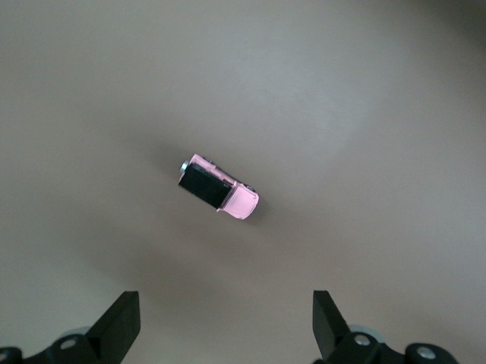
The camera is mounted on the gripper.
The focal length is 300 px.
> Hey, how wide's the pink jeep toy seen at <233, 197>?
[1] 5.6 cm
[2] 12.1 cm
1
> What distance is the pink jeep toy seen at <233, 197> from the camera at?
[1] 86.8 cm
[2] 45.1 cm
2
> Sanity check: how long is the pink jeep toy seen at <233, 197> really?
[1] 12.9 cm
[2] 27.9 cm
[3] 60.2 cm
1
